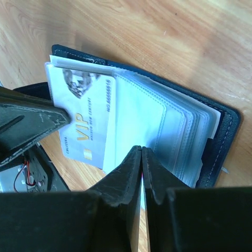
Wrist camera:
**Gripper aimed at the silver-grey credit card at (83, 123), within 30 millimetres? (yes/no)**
No.

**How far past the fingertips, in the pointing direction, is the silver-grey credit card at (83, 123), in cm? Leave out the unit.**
3.5

